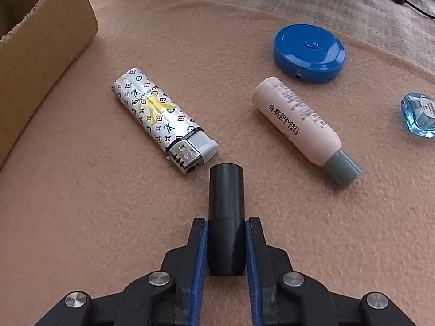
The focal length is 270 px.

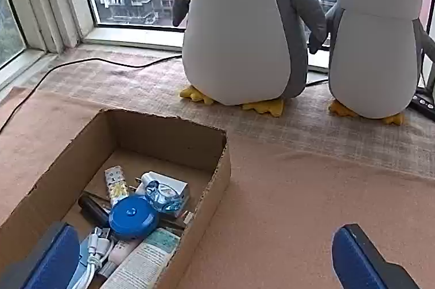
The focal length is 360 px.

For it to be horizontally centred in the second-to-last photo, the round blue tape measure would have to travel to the left.
